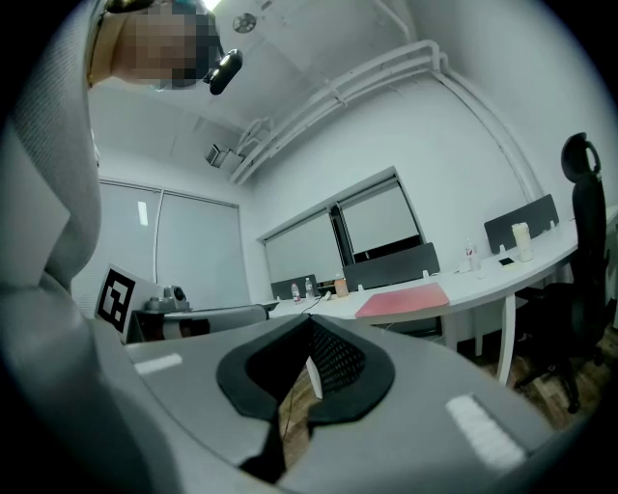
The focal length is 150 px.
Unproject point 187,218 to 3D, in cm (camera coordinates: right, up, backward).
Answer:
(-157.3, 31.6, -152.6)

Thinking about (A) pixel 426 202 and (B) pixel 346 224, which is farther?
(B) pixel 346 224

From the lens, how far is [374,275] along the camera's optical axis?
115.7cm

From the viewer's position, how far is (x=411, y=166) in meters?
1.048

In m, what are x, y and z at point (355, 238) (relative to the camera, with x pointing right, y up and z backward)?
(0.486, 0.048, -1.532)

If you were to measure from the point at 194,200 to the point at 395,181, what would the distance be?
8.133 feet

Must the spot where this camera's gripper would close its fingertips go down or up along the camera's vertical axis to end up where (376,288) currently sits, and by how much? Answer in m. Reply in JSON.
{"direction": "down", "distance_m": 0.332}

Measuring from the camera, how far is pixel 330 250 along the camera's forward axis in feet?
5.394

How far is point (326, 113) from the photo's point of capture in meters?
1.389

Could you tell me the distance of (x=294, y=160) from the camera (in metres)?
1.897

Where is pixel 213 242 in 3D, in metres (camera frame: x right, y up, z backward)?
(-1.297, 0.007, -1.741)

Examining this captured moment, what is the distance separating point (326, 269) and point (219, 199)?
1.842 m

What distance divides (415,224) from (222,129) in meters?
3.632

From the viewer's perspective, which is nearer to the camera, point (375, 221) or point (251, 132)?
point (375, 221)

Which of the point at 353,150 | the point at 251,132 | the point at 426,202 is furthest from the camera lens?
the point at 251,132

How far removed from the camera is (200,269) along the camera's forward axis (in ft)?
4.939

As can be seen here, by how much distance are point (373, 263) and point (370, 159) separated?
1016 mm

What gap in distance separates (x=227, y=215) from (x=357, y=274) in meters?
1.963

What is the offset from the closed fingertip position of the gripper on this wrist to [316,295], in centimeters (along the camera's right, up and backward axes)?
(6.5, -50.7, -139.0)

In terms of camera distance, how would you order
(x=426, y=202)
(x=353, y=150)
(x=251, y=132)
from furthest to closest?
1. (x=251, y=132)
2. (x=353, y=150)
3. (x=426, y=202)

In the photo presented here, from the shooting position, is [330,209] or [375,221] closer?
[375,221]

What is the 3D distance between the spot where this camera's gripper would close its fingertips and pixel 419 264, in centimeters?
118.5

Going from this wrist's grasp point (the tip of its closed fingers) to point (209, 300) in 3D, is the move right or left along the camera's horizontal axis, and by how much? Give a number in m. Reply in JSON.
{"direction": "left", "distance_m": 1.209}

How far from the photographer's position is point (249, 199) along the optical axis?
239.0 centimetres

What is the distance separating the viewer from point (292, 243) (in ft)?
6.527

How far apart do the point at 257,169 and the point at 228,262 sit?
5.872ft

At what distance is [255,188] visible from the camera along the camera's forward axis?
2.424m
